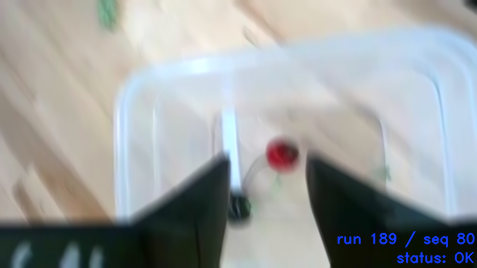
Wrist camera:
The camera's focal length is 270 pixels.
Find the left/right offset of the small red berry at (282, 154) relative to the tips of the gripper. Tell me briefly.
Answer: Approximately 0.014 m to the right.
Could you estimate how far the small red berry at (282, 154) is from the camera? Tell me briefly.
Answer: 0.190 m, roughly.
